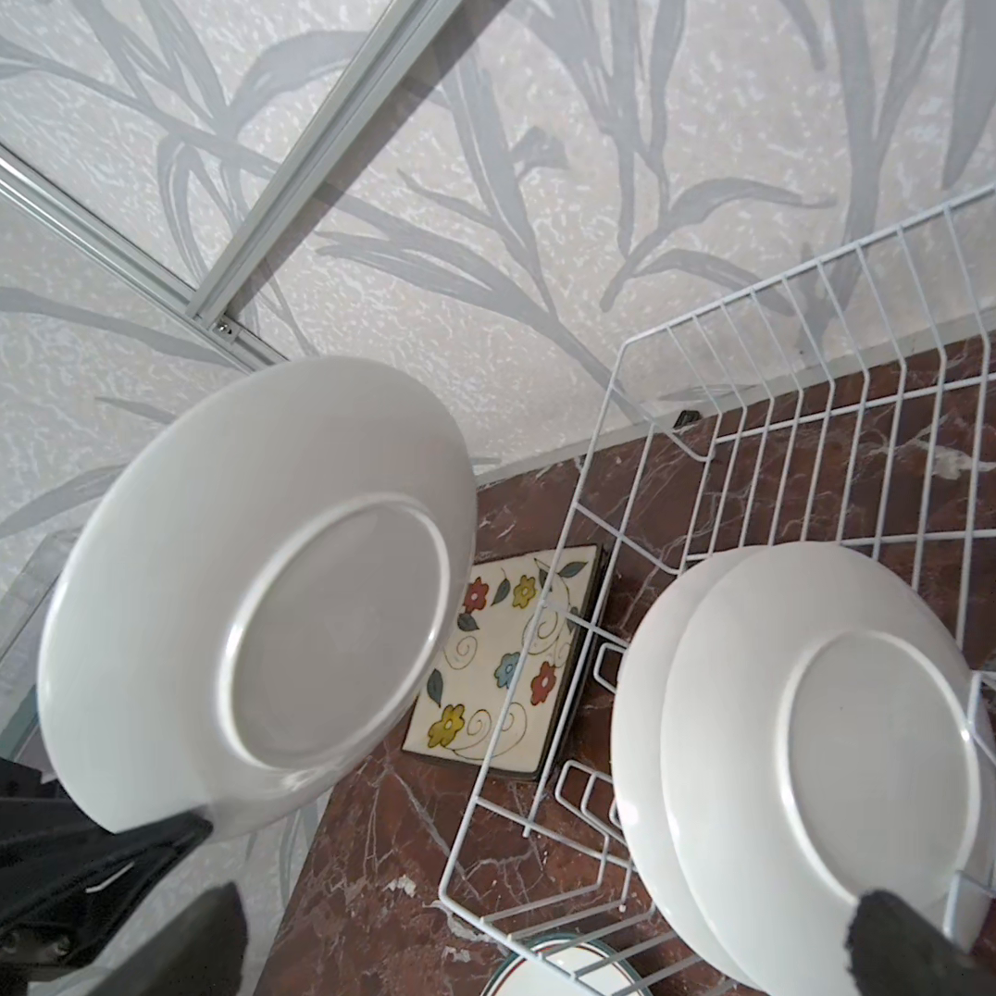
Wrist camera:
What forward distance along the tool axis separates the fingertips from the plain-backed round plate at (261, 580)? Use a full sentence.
Projected onto the approach axis, the distance from the fingertips to the plain-backed round plate at (261, 580) comes to 12.1 centimetres.
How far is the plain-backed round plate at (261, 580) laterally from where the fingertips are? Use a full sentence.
Lining my fingers up with the plain-backed round plate at (261, 580) takes a sideways move of 8.9 centimetres left.
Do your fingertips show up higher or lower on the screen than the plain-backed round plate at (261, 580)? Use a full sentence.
In the frame, the fingertips appear lower than the plain-backed round plate at (261, 580).
